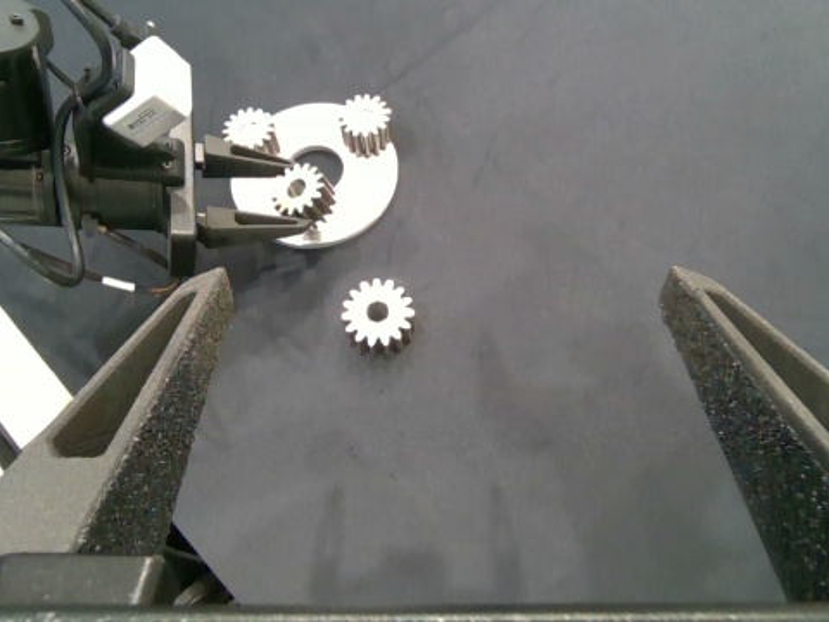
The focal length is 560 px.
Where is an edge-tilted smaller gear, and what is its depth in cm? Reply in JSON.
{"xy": [251, 126], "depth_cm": 44.0}
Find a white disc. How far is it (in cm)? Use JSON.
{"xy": [308, 123], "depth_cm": 47.2}
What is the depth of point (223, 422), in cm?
39.9
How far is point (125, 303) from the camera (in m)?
0.436
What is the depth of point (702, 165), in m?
0.451
